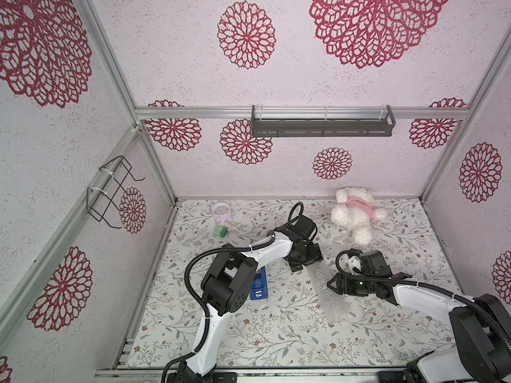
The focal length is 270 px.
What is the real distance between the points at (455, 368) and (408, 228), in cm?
67.9
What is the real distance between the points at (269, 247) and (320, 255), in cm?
29.9
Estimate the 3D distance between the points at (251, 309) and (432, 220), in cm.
91.2
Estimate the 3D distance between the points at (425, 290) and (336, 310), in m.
0.325
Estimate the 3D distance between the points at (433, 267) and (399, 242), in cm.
15.2
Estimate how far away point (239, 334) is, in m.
0.852
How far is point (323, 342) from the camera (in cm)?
83.8
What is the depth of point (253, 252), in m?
0.609
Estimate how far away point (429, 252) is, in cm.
105.3
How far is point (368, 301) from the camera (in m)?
0.923
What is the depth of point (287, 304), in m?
0.917
